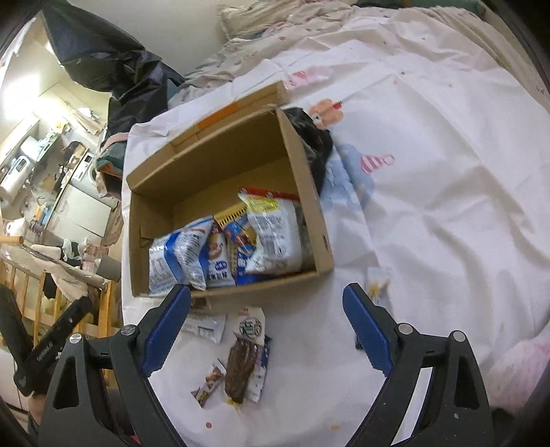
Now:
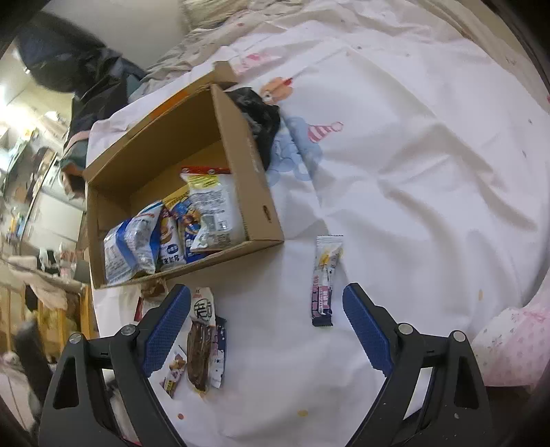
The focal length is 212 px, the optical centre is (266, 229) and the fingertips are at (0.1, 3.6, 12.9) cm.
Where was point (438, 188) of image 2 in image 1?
[475, 228]
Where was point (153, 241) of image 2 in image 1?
[202, 256]
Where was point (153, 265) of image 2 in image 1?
[203, 282]
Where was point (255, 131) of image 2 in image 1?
[310, 156]
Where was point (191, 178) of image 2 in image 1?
[250, 200]
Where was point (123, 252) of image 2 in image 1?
[171, 266]
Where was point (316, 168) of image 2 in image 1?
[368, 200]
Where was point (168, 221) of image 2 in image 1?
[218, 238]
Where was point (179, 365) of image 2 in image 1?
[216, 377]
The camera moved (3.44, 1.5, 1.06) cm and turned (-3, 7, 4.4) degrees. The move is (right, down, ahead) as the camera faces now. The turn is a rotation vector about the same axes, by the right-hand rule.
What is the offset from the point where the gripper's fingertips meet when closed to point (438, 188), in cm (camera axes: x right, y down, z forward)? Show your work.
Same point in image 1: (475, 228)
Lens distortion: too large to triangulate
Depth by eye ≈ 16.0 cm
Right of the camera ≈ 17.4 cm
Down from the camera ≈ -4.1 cm
From the fingertips = (right, down, depth) − fingertips = (17.4, -4.1, 16.0) − (0.1, 3.6, 12.9) = (17.3, -7.7, 3.1) cm
Would the fingertips close on that exact spot? no
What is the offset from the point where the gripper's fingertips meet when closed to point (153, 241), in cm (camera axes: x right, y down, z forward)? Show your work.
Same point in image 1: (202, 256)
Lens distortion: too large to triangulate
Depth by eye ≈ 25.3 cm
Right of the camera ≈ -15.0 cm
Down from the camera ≈ 1.7 cm
From the fingertips = (right, down, depth) − fingertips = (-15.0, 1.7, 25.3) − (0.1, 3.6, 12.9) = (-15.1, -1.9, 12.4) cm
Would the fingertips close on that exact spot? no
